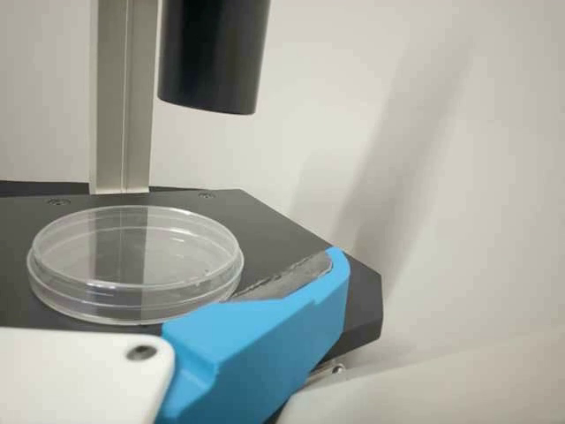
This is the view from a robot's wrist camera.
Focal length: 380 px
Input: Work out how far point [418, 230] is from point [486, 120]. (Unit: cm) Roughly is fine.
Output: around 14 cm
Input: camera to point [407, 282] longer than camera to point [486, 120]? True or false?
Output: true
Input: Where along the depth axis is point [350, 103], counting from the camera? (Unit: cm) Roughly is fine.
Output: around 47 cm
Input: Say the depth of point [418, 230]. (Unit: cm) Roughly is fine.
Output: around 45 cm
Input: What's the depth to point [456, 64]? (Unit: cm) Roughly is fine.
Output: around 41 cm
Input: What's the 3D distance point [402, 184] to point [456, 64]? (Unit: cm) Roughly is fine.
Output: around 14 cm
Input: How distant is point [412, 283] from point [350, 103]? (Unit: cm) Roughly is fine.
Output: around 23 cm
